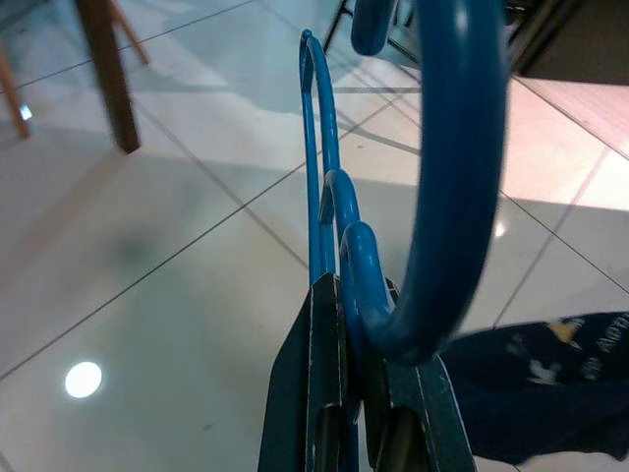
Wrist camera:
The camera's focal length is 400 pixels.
(1) Which is the more distant of the surface at column 379, row 25 and the surface at column 108, row 143?
Solution: The surface at column 108, row 143.
(2) Which is the more distant of the surface at column 460, row 276 and the surface at column 85, row 119?
Solution: The surface at column 85, row 119.
(3) Quick one: depth of the surface at column 229, row 149? [m]
Solution: 0.946 m.
